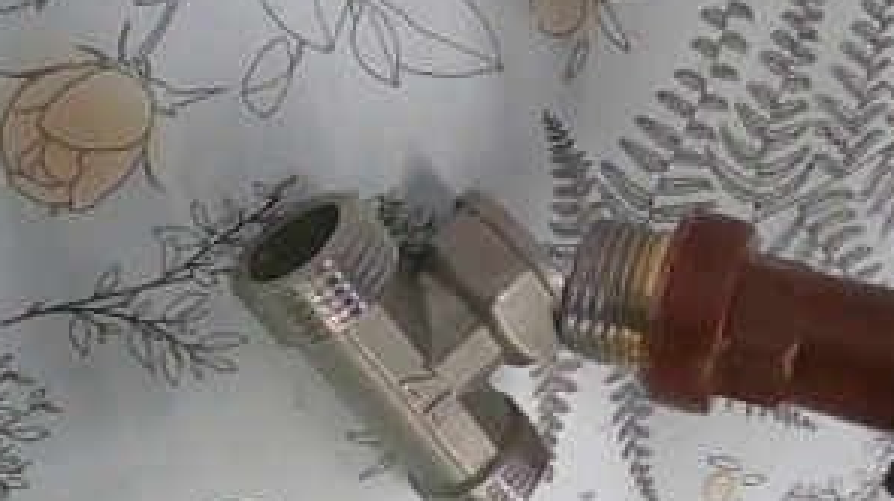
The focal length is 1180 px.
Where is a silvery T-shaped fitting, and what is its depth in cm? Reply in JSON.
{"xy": [409, 336], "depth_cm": 15.5}
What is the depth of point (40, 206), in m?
0.138
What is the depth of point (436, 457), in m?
0.161
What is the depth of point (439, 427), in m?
0.159
